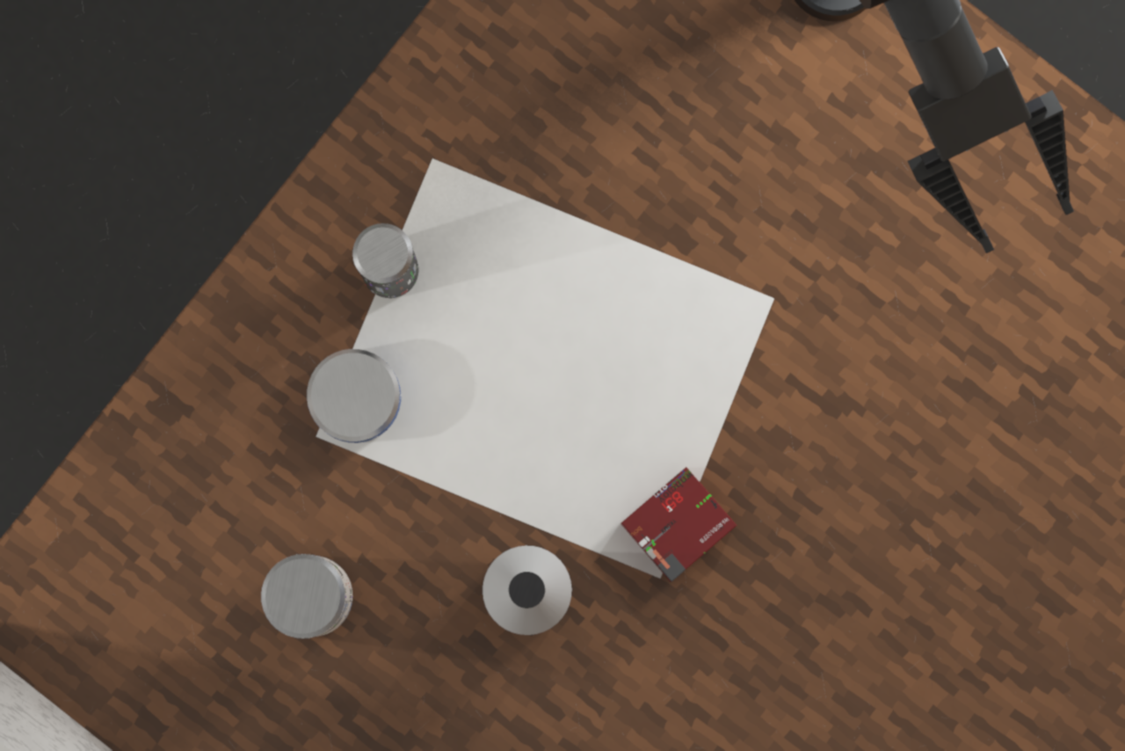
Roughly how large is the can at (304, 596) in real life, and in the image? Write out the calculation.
Actual span ≈ 8.0 cm
Opposite edges: (261, 596), (352, 596)
Span in pixels = 352 − 261 = 91 px
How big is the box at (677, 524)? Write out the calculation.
Actual span ≈ 8.0 cm
Opposite edges: (645, 553), (711, 496)
Span in pixels = √((711 − 645)² + (553 − 496)²) = 87 px
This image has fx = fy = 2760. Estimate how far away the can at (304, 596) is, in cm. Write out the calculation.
Distance from the camera = focal length × actual span / span in pixels = 2760 × 8.0 / 91 = 242.6 cm
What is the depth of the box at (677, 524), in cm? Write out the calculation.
Distance from the camera = focal length × actual span / span in pixels = 2760 × 8.0 / 87 = 253.8 cm
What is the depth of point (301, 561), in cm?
243.8
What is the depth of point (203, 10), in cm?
340.9
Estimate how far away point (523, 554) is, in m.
2.35
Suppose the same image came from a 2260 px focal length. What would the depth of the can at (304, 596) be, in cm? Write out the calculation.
Distance from the camera = focal length × actual span / span in pixels = 2260 × 8.0 / 91 = 198.7 cm
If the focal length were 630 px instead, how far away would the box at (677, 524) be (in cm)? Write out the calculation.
Distance from the camera = focal length × actual span / span in pixels = 630 × 8.0 / 87 = 57.9 cm
